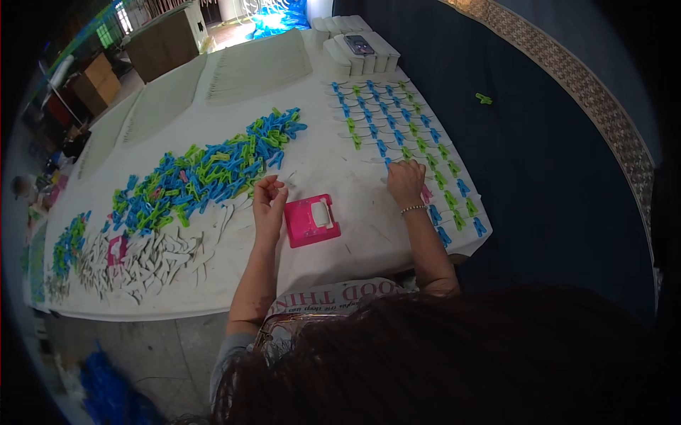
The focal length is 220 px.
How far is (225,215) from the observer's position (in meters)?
0.484

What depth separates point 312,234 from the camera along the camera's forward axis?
0.456m

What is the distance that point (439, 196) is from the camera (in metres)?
0.525

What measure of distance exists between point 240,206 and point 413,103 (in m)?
0.624

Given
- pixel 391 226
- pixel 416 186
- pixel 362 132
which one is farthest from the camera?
pixel 362 132

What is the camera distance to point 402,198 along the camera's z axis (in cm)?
45.2

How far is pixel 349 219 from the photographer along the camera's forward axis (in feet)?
1.656

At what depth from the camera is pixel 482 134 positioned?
506 mm

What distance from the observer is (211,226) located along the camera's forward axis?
479 mm

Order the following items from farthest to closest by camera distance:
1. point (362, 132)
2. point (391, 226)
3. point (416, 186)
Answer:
point (362, 132), point (391, 226), point (416, 186)

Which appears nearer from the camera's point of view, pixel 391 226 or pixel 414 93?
pixel 391 226

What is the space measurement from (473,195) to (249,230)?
609 mm

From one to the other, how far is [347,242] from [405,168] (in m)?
0.209

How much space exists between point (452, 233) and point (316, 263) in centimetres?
34.9

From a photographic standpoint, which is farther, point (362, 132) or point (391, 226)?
point (362, 132)

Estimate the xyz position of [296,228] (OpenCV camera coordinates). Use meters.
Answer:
(-0.083, 0.021, 0.454)

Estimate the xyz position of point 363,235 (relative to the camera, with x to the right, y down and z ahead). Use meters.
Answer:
(0.062, 0.039, 0.493)

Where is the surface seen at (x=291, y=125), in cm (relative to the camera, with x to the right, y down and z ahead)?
(-12.3, -26.0, 56.6)

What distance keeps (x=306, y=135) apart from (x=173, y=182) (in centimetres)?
40.2

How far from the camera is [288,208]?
469 mm

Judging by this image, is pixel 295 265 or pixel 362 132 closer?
pixel 295 265

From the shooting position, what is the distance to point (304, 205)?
47.4cm

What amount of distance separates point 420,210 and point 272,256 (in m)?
0.320
